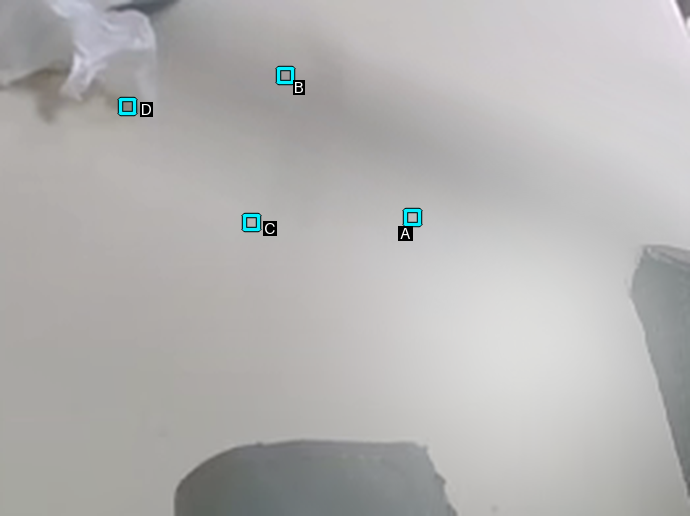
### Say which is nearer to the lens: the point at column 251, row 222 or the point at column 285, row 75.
point at column 251, row 222

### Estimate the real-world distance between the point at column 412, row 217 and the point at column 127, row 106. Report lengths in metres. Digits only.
0.12

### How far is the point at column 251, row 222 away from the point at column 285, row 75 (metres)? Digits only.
0.12

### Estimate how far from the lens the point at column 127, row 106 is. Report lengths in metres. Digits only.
0.40

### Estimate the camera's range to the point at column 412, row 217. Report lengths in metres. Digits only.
0.38

